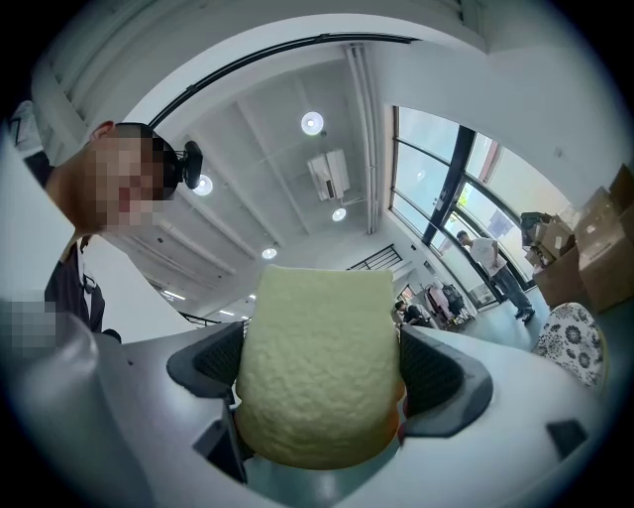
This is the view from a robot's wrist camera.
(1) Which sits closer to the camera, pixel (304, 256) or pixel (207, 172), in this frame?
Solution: pixel (207, 172)
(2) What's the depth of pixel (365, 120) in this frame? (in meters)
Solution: 2.77
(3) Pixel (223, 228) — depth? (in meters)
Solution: 4.76
